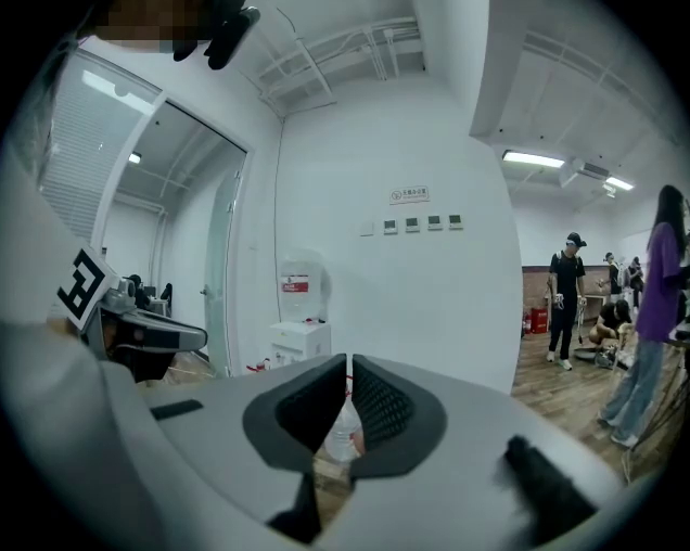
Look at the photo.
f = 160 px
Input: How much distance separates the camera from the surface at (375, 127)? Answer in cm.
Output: approximately 113.0 centimetres
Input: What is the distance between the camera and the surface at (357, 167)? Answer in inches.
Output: approximately 45.5 inches
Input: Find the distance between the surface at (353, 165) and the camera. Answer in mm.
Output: approximately 1172 millimetres
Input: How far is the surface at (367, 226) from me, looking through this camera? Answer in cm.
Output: approximately 108.9 centimetres
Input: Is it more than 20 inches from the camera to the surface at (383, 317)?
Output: yes
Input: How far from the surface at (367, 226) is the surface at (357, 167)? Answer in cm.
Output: approximately 52.0 centimetres
